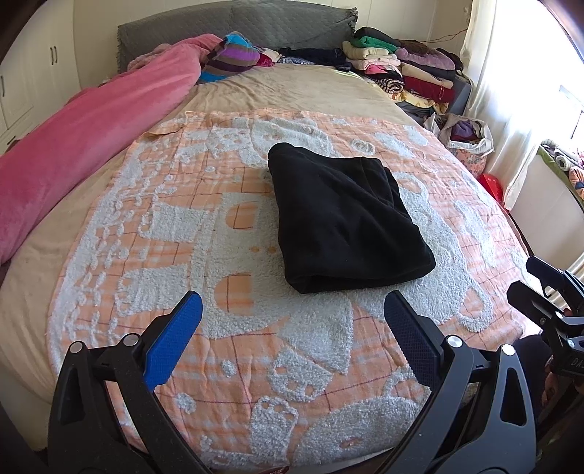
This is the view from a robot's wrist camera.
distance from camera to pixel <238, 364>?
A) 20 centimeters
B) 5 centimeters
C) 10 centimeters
A)
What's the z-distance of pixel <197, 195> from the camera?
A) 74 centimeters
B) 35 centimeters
B)
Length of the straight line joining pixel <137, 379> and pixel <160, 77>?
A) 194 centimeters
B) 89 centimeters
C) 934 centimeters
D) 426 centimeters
B)
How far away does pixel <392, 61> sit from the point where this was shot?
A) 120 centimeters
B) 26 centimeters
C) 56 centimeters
A)
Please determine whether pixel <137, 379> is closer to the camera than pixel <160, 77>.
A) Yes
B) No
A)
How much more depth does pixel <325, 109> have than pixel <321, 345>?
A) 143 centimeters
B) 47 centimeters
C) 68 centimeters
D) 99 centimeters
B)
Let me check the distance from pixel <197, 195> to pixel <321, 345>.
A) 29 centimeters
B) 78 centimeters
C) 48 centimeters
A)
